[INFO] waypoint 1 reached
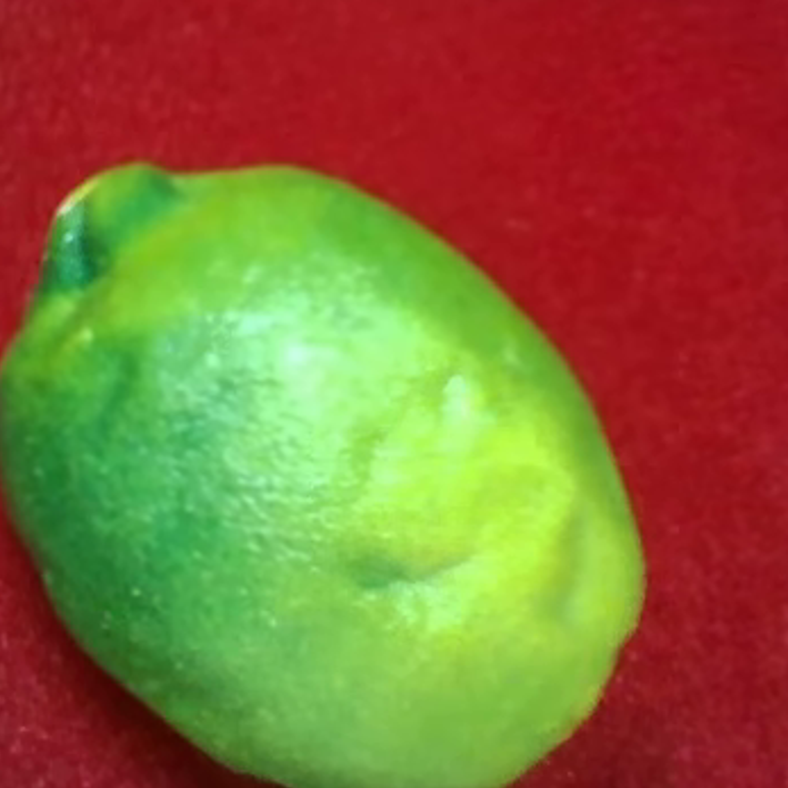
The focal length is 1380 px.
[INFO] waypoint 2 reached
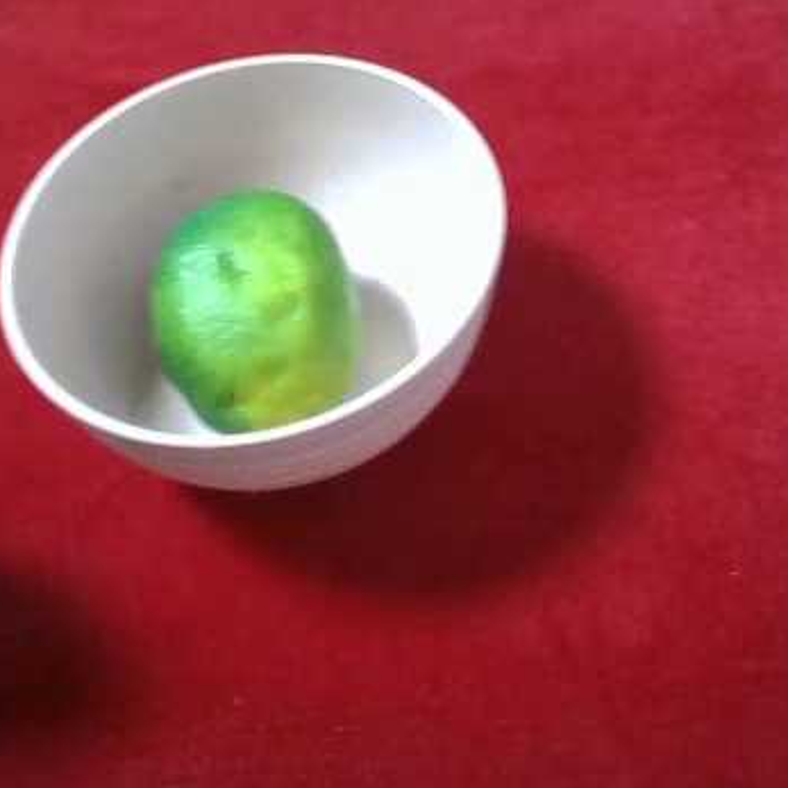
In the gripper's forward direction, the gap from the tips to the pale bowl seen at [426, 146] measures thirty-two centimetres.
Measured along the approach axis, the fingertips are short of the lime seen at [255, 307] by twenty-seven centimetres.
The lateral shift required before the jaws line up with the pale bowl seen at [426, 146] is two centimetres to the right.
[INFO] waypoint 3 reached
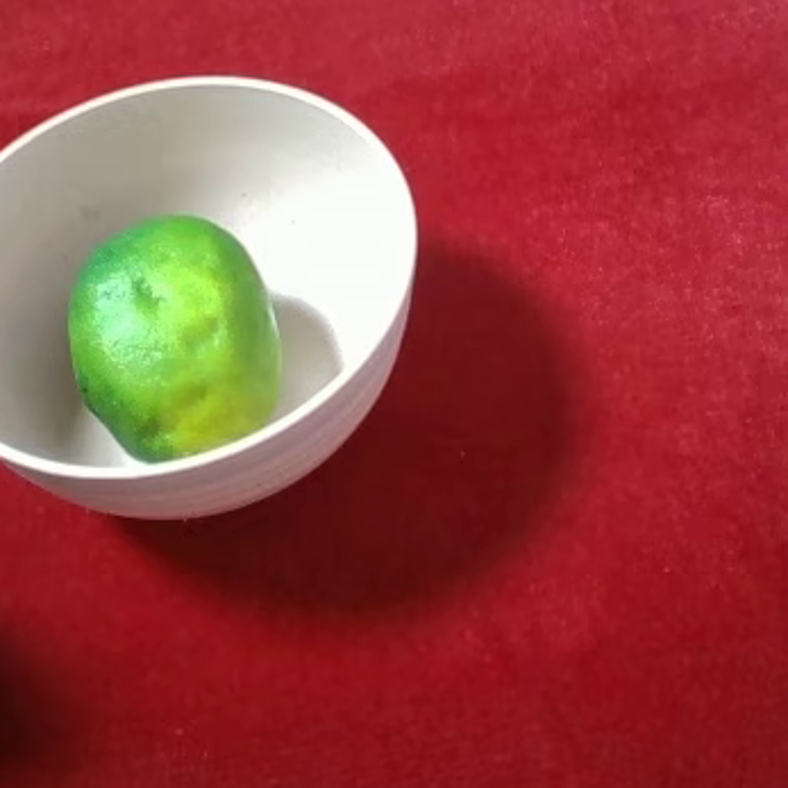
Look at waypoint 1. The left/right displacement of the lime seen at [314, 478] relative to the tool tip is one centimetre to the left.
